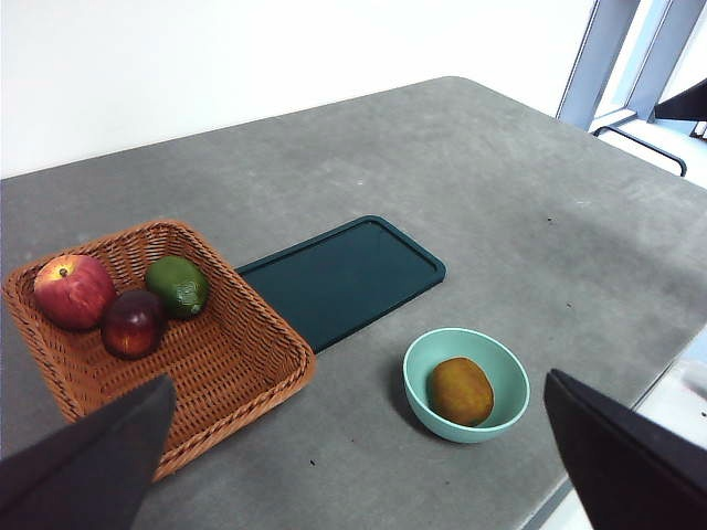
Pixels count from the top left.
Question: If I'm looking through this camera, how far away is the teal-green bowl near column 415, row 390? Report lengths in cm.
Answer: roughly 50.7 cm

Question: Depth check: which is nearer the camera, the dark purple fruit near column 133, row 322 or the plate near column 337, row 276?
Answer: the dark purple fruit

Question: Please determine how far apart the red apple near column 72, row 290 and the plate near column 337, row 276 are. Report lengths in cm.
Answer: roughly 29.4 cm

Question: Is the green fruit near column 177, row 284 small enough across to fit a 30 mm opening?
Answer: nope

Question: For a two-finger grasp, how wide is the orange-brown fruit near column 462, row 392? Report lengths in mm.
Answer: roughly 60 mm

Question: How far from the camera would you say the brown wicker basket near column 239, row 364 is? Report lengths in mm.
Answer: roughly 515 mm

